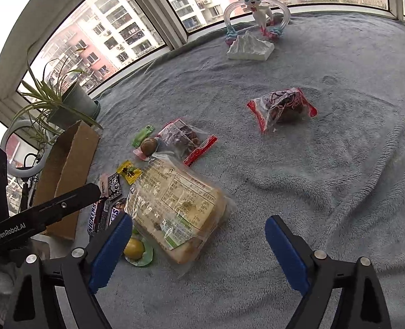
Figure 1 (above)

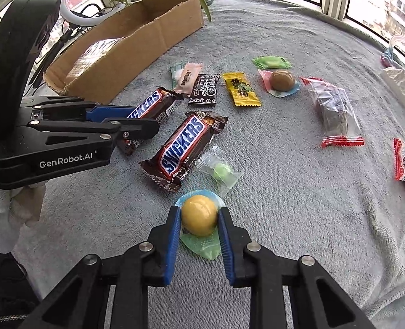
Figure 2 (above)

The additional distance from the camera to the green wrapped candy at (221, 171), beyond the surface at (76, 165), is 6.3 centimetres.
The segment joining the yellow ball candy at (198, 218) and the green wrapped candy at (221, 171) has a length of 4.6 centimetres.
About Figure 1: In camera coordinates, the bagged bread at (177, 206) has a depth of 16.7 centimetres.
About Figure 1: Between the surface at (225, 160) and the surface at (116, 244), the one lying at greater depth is the surface at (225, 160).
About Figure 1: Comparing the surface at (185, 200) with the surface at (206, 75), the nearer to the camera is the surface at (185, 200).
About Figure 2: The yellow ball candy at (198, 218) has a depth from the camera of 11.4 centimetres.
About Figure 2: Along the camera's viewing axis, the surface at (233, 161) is 15.3 centimetres out.
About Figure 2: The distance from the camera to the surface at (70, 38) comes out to 35.4 centimetres.
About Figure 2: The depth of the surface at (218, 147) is 15.9 centimetres.
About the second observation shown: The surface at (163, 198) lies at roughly 14.9 centimetres from the camera.
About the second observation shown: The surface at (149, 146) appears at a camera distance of 17.2 centimetres.
